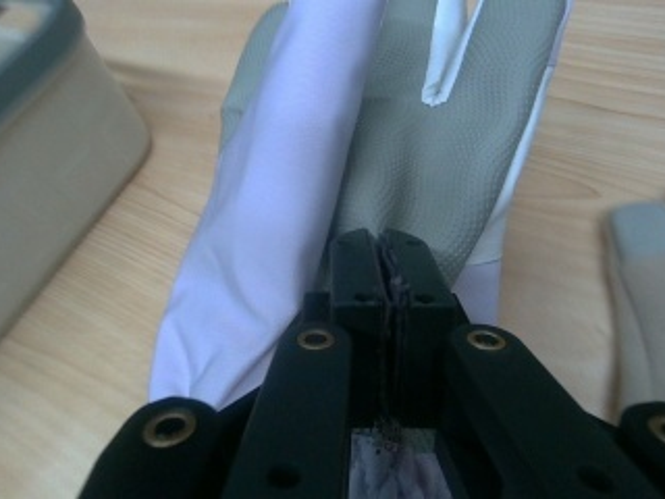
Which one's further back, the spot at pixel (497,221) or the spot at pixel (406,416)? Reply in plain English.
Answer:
Comparing the spot at pixel (497,221) with the spot at pixel (406,416), the object at greater depth is the spot at pixel (497,221).
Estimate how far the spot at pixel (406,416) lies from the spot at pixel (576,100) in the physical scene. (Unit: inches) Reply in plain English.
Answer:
Taking depth into account, the spot at pixel (576,100) and the spot at pixel (406,416) are 8.0 inches apart.
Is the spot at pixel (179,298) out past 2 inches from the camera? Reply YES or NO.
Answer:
YES
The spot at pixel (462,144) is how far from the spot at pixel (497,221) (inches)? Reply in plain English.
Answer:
The 3D distance between the spot at pixel (497,221) and the spot at pixel (462,144) comes to 0.9 inches.
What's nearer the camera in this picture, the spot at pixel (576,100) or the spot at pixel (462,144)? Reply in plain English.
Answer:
Of the spot at pixel (576,100) and the spot at pixel (462,144), the camera is closer to the spot at pixel (462,144).
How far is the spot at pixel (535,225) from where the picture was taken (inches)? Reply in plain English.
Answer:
Relative to the camera, the spot at pixel (535,225) sits at a depth of 7.4 inches.
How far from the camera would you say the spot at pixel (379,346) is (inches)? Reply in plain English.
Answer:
The z-distance from the camera to the spot at pixel (379,346) is 2.9 inches.
